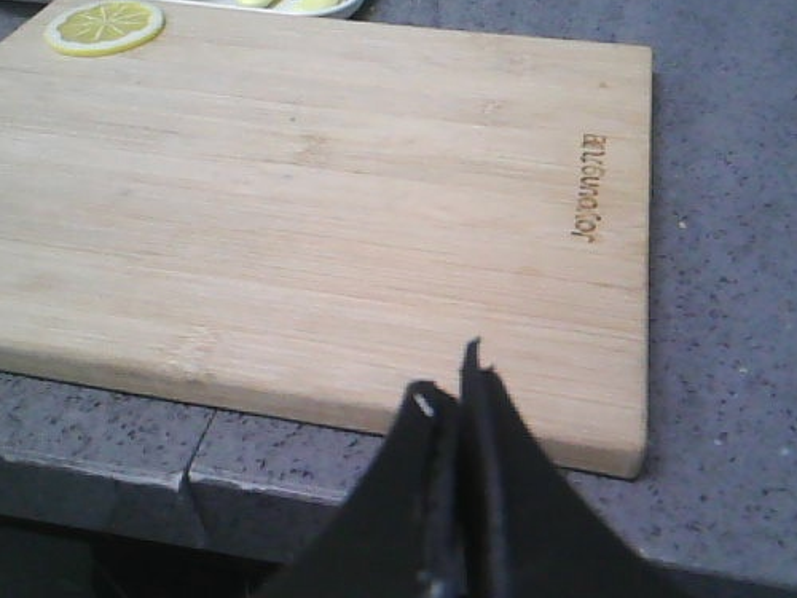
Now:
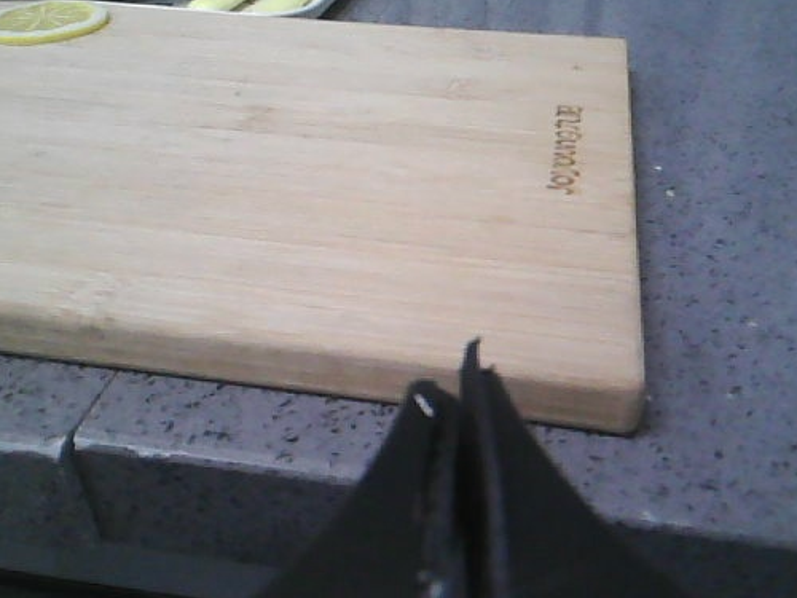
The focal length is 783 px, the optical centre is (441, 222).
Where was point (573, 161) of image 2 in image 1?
[595, 203]
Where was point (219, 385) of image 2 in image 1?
[298, 425]
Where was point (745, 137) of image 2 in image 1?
[756, 158]
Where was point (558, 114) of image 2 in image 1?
[584, 144]
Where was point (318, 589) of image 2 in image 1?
on the gripper
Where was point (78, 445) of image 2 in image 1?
[193, 478]
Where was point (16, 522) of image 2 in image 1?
[143, 528]
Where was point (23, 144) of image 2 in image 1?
[111, 181]
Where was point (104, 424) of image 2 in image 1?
[211, 462]
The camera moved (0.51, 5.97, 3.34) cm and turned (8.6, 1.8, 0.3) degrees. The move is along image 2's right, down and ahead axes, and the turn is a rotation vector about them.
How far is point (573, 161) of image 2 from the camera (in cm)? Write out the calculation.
Match in image 1: (595, 203)
Lens distortion: small
With the camera's turn undone = (595, 203) rotated by (-8.6, -1.8, -0.3) degrees = (571, 320)
Shift in y = 320 - 161 = 159 px
Pixels from centre = 320 - 222 = 98 px
Depth = (focal length * move down - pixels from centre * move ahead) / shift = (783 * 5.97 - 98 * 3.34) / 159 = (4674.51 - 327.32) / 159 = 4347.19 / 159 = 27.3 cm
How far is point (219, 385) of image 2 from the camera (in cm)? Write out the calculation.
Match in image 1: (298, 425)
Lens distortion: small
With the camera's turn undone = (298, 425) rotated by (-8.6, -1.8, -0.3) degrees = (266, 559)
Shift in y = 559 - 385 = 174 px
Pixels from centre = 559 - 222 = 337 px
Depth = (focal length * move down - pixels from centre * move ahead) / shift = (783 * 5.97 - 337 * 3.34) / 174 = (4674.51 - 1125.58) / 174 = 3548.93 / 174 = 20.4 cm
